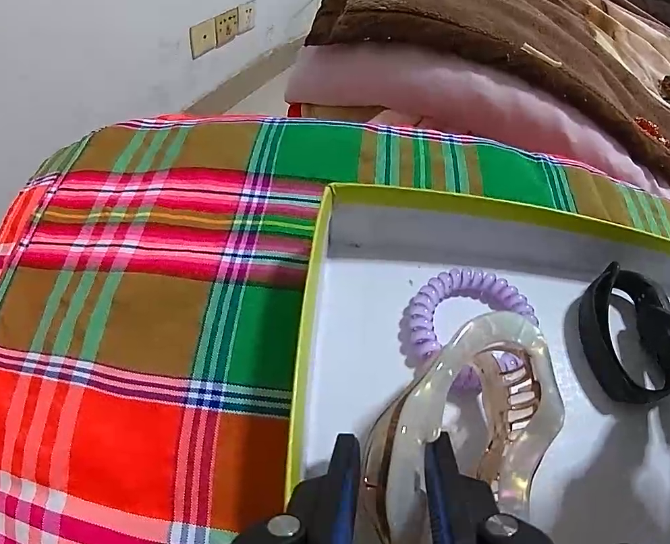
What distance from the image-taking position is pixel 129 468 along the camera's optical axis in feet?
0.398

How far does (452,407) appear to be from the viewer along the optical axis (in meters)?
0.137

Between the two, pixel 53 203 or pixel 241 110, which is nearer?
pixel 53 203

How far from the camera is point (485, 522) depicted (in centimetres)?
6.8

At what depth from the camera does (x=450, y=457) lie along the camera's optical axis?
0.309 ft

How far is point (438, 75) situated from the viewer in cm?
33.0

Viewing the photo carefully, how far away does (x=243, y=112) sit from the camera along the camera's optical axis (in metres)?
1.143

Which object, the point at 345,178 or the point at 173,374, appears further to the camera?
the point at 345,178

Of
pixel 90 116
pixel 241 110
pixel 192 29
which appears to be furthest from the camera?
pixel 241 110

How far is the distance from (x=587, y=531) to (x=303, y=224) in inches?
6.92

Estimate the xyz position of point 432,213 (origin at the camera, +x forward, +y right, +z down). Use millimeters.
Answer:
(165, 39, -24)

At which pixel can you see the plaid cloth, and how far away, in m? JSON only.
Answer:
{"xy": [125, 307], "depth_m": 0.159}

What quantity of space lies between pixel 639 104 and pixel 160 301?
21.83 inches

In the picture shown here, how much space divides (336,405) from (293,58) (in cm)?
141.8

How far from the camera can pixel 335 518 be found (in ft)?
0.246

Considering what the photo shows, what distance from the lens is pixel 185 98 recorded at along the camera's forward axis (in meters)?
0.969

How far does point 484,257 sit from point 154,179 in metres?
0.170

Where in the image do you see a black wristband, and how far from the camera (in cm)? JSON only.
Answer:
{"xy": [606, 340], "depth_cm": 14.0}

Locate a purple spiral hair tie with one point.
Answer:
(449, 288)

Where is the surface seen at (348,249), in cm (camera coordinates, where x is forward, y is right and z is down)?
(17.7, 0.6, -1.0)
